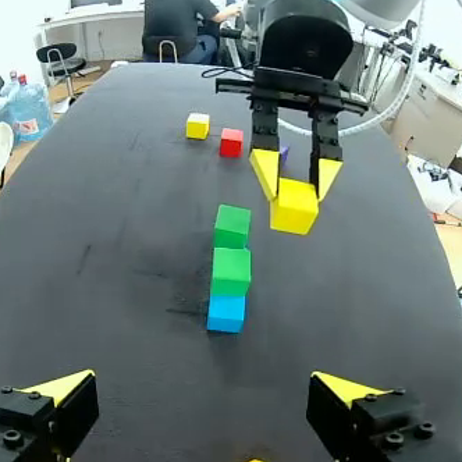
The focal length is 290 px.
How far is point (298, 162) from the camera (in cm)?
41.6
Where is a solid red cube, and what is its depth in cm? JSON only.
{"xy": [233, 138], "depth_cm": 38.5}
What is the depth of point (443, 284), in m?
0.310
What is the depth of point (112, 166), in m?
0.385
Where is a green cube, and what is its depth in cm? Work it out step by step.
Location: (233, 276)
Edges: (231, 249), (231, 295)
Apparent span = 295 - 249 = 46 px
Physical span ≈ 3.8 cm
Depth = focal length * physical span / apparent span = 290 * 3.8 / 46 = 24.0 cm
